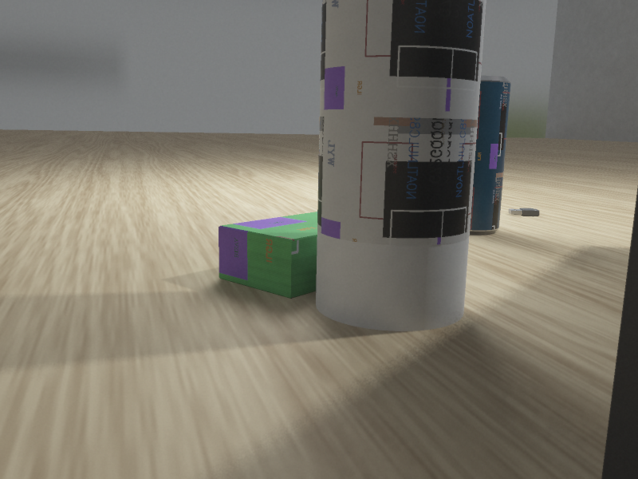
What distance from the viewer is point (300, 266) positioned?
1.052ft

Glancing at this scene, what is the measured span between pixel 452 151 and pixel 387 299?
0.072 metres

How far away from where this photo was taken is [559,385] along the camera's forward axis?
0.219 metres

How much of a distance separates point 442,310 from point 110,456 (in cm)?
16.3

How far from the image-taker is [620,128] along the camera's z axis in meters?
4.789

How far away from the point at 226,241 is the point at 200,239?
13.4cm

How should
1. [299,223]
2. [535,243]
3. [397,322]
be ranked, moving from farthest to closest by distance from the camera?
1. [535,243]
2. [299,223]
3. [397,322]

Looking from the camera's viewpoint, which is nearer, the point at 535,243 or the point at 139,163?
the point at 535,243

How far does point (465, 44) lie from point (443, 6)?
19 mm

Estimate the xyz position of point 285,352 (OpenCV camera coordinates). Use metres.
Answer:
(-0.014, 0.046, 0.245)

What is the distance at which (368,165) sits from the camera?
262mm

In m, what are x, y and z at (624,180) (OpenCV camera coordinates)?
(0.565, -0.109, 1.107)

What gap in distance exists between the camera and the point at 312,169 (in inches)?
47.57

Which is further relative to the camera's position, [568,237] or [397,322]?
[568,237]

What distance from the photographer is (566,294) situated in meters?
0.339

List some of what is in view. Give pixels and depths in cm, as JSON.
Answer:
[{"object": "plug", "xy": [525, 211], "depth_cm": 63.4}]

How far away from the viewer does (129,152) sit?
5.450 feet

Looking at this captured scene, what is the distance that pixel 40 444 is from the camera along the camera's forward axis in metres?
0.172
